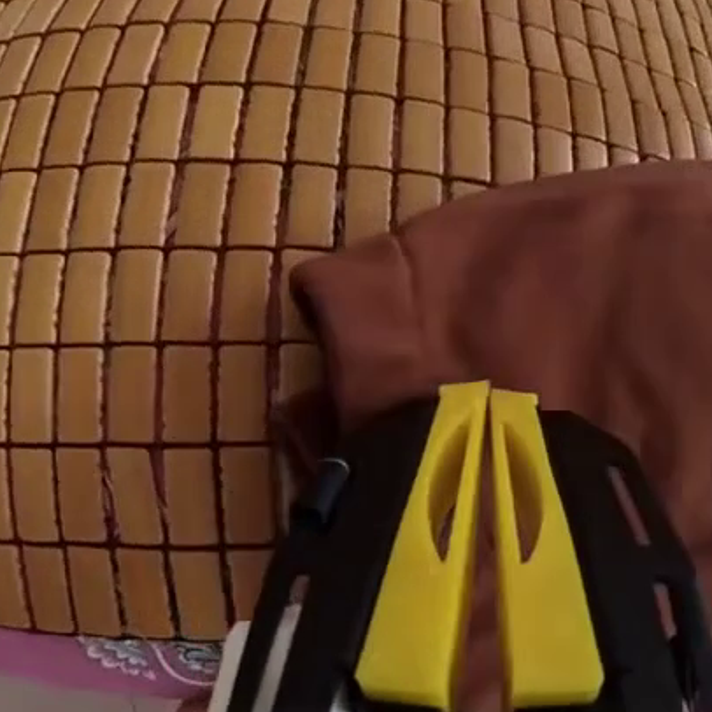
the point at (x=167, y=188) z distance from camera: 23 cm
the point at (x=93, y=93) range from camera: 23 cm
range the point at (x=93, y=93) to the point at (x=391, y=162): 16 cm
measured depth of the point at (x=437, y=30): 26 cm
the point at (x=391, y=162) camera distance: 24 cm
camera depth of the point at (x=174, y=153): 23 cm
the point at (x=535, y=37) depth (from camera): 27 cm
